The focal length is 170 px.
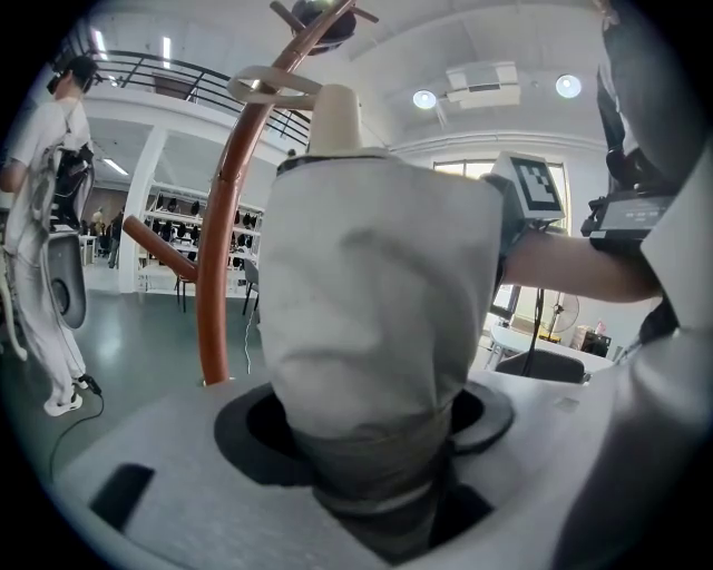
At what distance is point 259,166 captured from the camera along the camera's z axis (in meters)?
2.41

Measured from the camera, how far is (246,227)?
2.85 meters

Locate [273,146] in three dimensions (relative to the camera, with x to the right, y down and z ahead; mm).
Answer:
(-1438, -2290, 2184)

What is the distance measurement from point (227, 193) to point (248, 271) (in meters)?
2.13

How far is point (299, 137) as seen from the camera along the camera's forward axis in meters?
2.66

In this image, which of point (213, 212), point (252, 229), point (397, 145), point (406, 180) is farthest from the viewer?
point (397, 145)

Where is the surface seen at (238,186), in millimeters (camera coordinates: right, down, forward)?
(-119, -95, 132)

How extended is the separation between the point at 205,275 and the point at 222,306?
0.04 metres

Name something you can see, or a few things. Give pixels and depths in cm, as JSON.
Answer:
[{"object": "rack pole", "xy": [217, 257], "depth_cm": 13.4}]

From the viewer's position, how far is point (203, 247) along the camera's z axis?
0.411 ft

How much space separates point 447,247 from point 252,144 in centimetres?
20.8

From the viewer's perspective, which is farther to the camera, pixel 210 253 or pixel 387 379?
pixel 210 253

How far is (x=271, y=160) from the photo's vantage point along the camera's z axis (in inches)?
89.62

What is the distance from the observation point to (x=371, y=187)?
0.05 metres

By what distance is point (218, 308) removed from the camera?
0.14 metres

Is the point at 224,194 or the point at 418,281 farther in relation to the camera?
the point at 224,194

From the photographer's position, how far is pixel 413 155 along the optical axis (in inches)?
163.81

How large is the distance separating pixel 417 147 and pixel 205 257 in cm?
555.5
